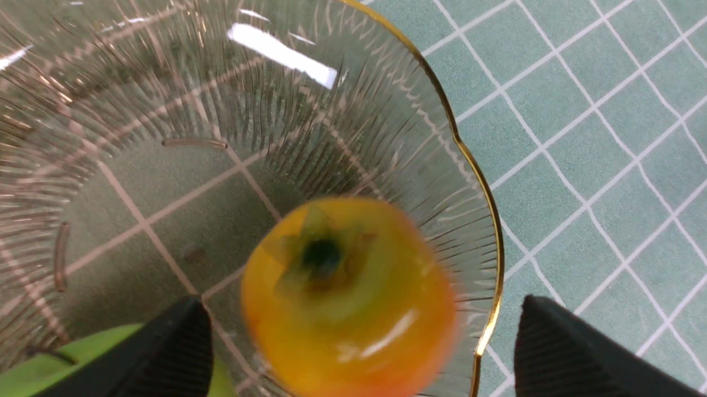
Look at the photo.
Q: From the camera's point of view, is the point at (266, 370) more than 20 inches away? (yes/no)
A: No.
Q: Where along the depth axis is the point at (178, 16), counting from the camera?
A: About 23.8 centimeters.
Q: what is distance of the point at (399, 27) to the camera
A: About 28.5 centimeters.
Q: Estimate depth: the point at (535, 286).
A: About 27.2 centimeters.
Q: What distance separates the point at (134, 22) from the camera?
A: About 23.0 centimeters.
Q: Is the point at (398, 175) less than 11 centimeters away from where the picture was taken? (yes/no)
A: No.
